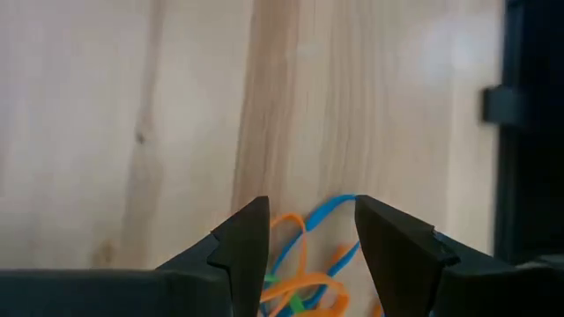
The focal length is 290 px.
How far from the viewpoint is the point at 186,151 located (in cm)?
13.5

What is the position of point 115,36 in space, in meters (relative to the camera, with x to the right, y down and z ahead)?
(-0.075, -0.056, 0.127)

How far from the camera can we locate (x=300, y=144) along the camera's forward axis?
0.15 metres

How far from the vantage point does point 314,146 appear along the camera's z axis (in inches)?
6.17

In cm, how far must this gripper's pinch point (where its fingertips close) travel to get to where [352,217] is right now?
6.2

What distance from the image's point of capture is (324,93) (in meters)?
0.16

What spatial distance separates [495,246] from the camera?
200 mm

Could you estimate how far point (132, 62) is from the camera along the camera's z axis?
0.421 ft

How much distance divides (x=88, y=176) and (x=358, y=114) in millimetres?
139

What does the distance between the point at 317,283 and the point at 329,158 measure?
0.222ft

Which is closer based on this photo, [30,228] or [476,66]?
[30,228]

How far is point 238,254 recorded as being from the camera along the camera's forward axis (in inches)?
2.51

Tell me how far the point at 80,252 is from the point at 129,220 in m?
0.02

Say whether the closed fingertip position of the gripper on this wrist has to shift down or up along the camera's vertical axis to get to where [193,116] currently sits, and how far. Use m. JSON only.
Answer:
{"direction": "up", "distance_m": 0.040}

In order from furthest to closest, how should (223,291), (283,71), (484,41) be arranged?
(484,41) > (283,71) > (223,291)

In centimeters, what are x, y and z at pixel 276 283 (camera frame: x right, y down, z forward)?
(-0.4, 6.2, 14.3)

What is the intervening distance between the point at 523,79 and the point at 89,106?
11.17 inches

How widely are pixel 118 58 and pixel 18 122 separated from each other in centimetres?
4.7

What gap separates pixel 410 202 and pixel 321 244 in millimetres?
65

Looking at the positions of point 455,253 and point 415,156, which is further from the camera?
point 415,156

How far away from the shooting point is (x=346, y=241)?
0.16 meters

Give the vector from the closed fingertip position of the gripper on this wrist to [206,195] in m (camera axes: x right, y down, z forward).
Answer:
(-0.048, -0.003, 0.028)

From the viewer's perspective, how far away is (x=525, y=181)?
0.21m

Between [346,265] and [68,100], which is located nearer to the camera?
[68,100]

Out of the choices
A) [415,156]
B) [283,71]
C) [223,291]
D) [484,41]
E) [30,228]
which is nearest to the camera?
[223,291]

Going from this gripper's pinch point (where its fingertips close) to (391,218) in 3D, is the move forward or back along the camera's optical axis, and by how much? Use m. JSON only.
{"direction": "back", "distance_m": 0.028}

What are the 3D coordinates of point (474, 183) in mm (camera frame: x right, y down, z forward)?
(131, 15, 196)
